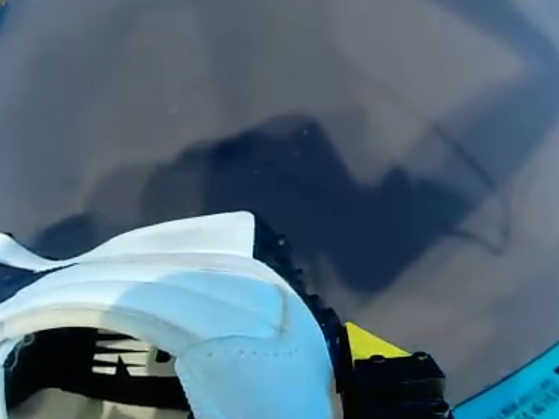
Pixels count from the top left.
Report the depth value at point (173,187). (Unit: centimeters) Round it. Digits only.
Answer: 26
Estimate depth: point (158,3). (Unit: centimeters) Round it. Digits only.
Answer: 24
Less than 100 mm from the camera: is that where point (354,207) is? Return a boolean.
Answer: False
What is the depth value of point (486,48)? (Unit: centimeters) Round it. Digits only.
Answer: 27
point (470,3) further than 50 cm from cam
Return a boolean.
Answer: False
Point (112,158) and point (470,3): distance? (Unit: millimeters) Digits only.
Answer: 427
